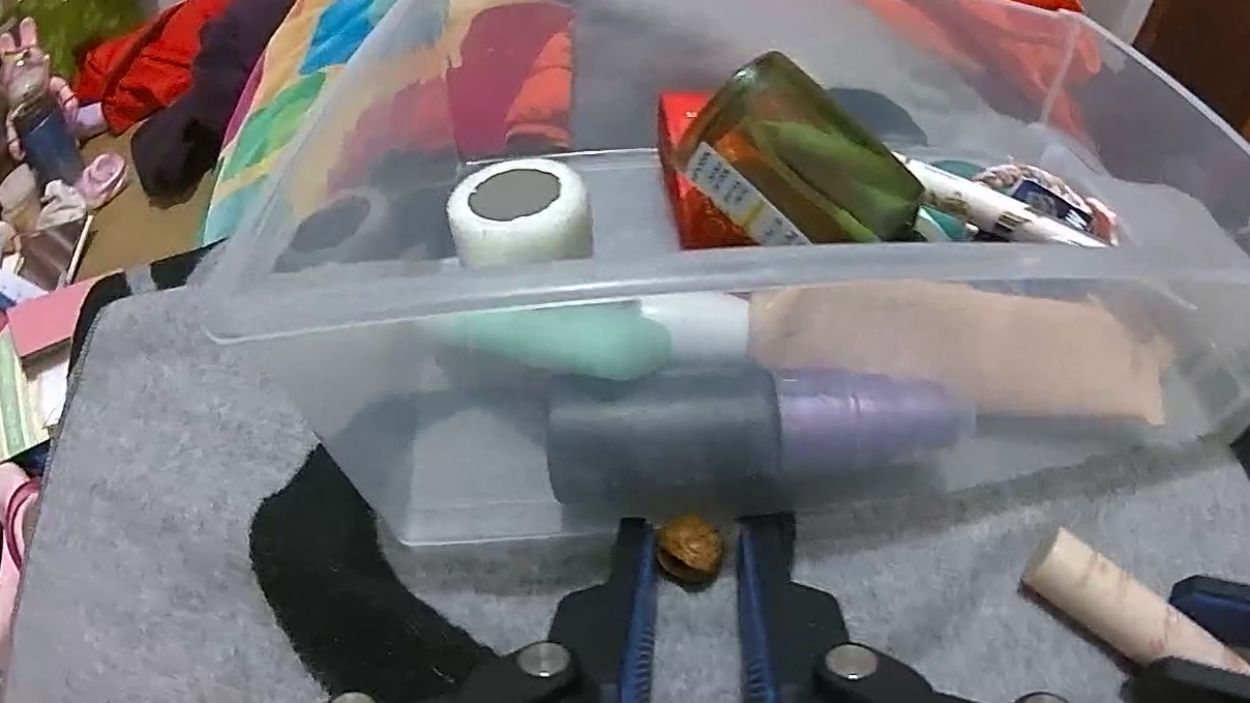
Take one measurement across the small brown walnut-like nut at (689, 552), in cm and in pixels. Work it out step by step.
True size ≈ 1.4 cm
Edges: (688, 584), (691, 515)
Apparent size = √((691 − 688)² + (584 − 515)²) = 69 px
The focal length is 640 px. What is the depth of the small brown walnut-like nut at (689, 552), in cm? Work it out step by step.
Depth = focal length × true size / apparent size = 640 × 1.4 / 69 = 13.0 cm
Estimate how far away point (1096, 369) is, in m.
0.106
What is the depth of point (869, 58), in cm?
20.6
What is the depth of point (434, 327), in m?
0.073
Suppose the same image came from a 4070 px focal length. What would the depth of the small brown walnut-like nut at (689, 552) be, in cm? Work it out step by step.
Depth = focal length × true size / apparent size = 4070 × 1.4 / 69 = 82.6 cm
